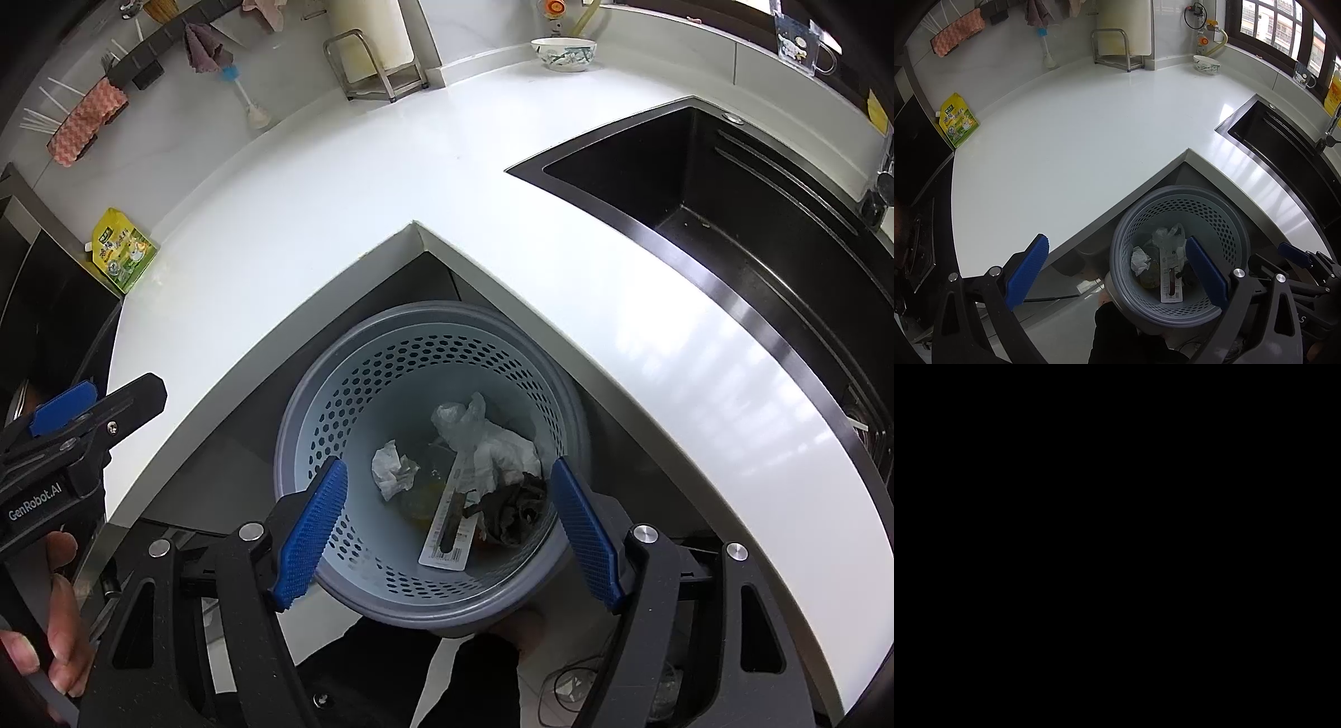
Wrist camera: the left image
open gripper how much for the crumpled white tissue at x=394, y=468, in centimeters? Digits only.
4.9

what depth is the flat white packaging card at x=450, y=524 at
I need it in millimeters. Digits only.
364

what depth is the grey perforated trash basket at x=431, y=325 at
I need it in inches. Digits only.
12.1

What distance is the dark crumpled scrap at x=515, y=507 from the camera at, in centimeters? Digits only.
36.8

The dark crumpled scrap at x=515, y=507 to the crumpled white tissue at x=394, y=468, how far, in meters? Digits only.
0.146

